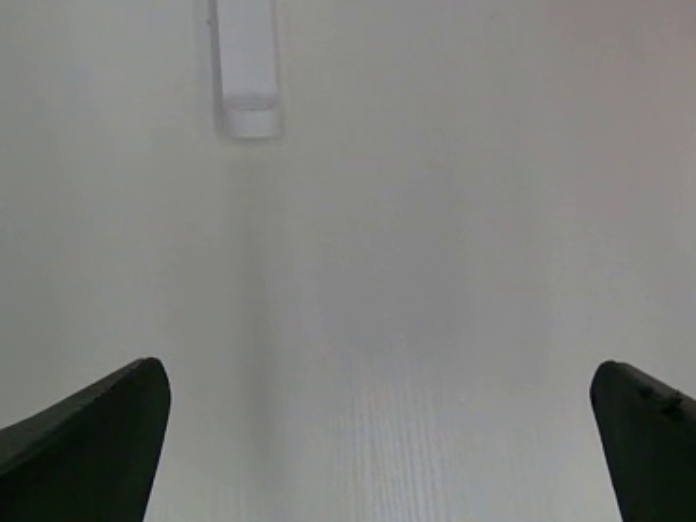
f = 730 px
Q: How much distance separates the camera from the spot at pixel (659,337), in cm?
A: 41.6 cm
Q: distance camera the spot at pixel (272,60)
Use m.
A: 0.392 m
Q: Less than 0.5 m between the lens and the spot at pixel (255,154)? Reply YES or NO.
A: YES
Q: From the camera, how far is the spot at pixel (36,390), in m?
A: 0.361 m
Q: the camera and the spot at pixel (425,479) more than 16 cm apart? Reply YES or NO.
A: YES
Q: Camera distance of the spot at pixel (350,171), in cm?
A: 40.7 cm
